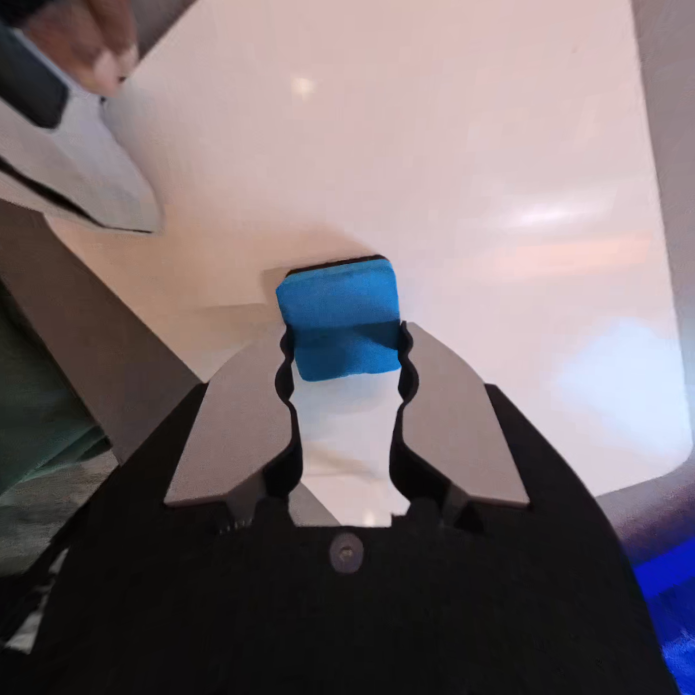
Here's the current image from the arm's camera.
Q: If I'm looking through this camera, how far away is the spot at pixel <207, 253>?
A: about 5.4 inches
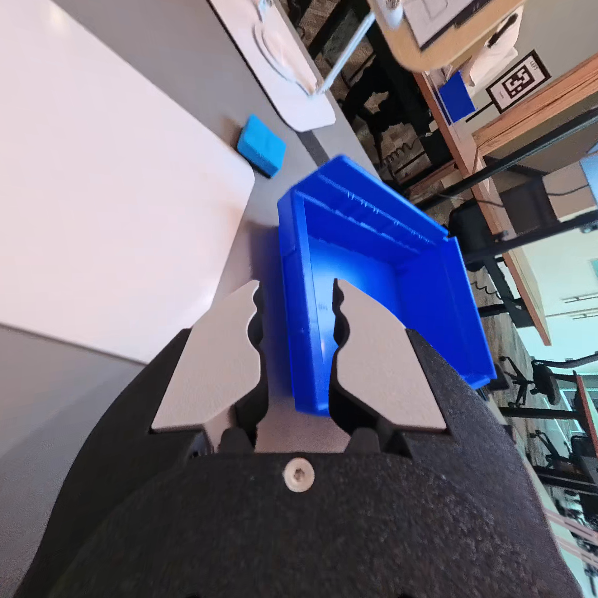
Q: If I'm looking through this camera, how far away is the matte grey table at <48, 388>?
A: about 5.4 inches
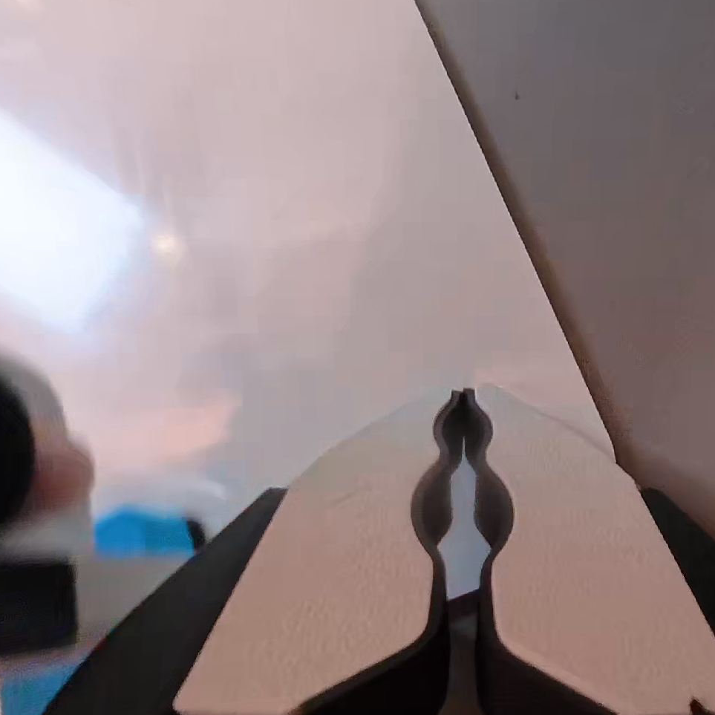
Q: If I'm looking through this camera, how far away is the grey table at <564, 32>?
A: about 6.6 inches
